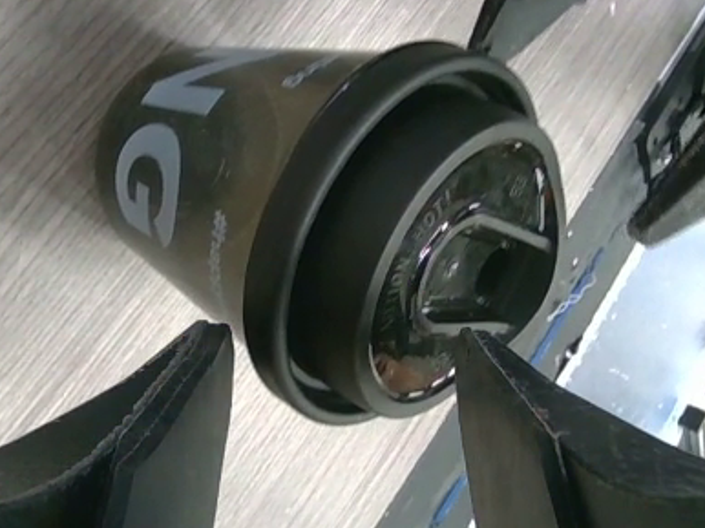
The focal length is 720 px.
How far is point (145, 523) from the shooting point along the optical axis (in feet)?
0.28

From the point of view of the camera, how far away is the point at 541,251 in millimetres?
168

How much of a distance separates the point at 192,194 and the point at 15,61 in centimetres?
6.6

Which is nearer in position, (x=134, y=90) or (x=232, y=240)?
(x=232, y=240)

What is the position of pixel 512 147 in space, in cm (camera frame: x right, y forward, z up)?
(3.3, 14.6, 2.4)

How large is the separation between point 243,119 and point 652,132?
0.41m

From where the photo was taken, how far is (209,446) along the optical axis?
12.5cm

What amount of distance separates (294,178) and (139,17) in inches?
3.96

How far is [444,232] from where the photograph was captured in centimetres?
13.8

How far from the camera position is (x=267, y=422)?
0.30 m

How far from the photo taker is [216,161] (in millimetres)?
150

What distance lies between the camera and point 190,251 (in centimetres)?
15.6

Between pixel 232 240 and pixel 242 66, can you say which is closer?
pixel 232 240

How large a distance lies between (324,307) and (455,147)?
0.04 meters

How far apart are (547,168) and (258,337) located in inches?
2.83

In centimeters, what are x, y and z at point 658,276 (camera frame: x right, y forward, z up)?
(26.4, 61.6, -1.1)

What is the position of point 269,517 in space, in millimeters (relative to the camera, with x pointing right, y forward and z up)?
(-37, 319, -112)

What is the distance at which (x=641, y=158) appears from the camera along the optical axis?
1.645ft

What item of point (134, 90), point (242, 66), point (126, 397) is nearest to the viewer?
point (126, 397)

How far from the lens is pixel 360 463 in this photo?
0.36 metres

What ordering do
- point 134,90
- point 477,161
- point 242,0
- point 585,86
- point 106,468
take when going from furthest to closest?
1. point 585,86
2. point 242,0
3. point 134,90
4. point 477,161
5. point 106,468

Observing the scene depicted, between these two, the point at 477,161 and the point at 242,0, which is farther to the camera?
the point at 242,0
